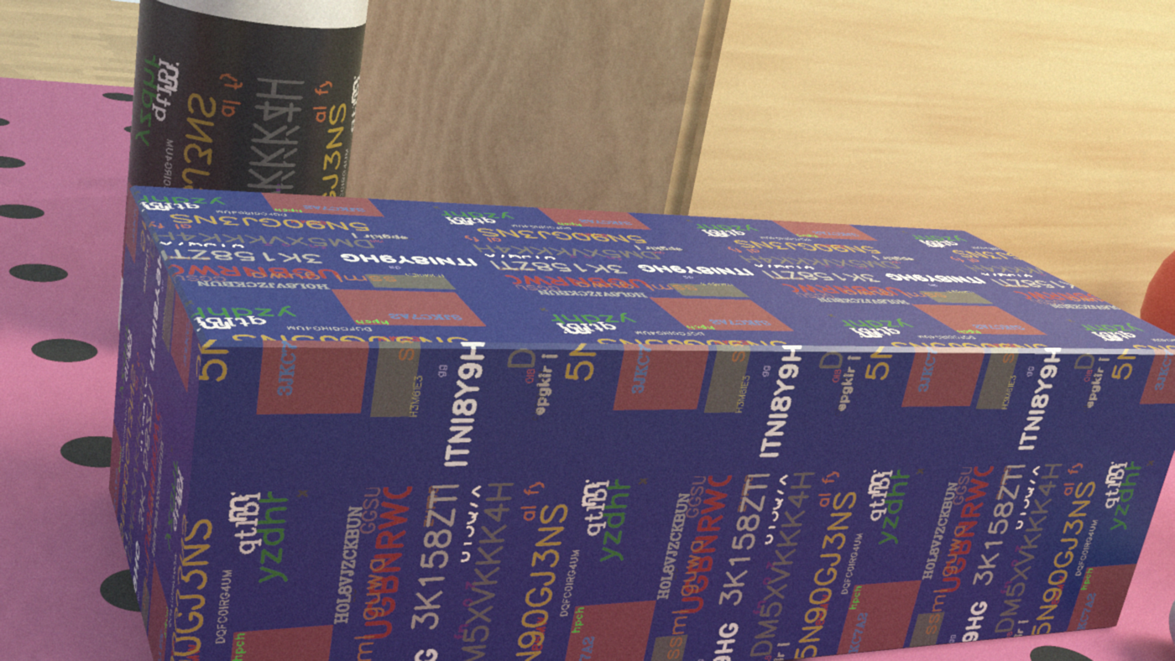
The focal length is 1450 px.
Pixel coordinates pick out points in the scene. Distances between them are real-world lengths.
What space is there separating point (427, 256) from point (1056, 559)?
5.84 inches

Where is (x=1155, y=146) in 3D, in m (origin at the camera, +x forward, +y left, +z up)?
(0.483, -0.189, 0.061)

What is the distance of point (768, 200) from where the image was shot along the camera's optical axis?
0.396 meters

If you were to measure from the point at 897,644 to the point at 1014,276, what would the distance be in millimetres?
92

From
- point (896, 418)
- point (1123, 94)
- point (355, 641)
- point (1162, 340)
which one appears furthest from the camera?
point (1123, 94)

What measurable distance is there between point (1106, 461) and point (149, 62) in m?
0.242

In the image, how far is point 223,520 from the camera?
0.743 feet

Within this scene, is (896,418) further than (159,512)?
Yes

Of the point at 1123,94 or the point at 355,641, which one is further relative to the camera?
the point at 1123,94

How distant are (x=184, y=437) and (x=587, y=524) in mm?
71

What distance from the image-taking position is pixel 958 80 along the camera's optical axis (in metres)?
0.420

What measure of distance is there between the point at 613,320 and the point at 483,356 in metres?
0.031

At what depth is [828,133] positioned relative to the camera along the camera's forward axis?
0.400 m

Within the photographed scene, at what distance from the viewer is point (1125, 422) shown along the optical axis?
30.1 centimetres

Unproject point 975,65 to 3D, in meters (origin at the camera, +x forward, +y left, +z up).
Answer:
(0.421, -0.113, 0.077)

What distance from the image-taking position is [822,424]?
10.56 inches

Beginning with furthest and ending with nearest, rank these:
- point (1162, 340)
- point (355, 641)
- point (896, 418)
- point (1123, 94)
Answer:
1. point (1123, 94)
2. point (1162, 340)
3. point (896, 418)
4. point (355, 641)

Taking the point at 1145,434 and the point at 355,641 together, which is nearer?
the point at 355,641

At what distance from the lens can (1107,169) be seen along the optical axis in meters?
0.473

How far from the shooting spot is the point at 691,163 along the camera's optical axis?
0.381m

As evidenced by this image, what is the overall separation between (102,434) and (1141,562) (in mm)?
253

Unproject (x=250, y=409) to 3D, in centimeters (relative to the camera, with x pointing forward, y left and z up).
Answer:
(22.1, 5.1, -1.2)

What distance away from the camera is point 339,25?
360 millimetres
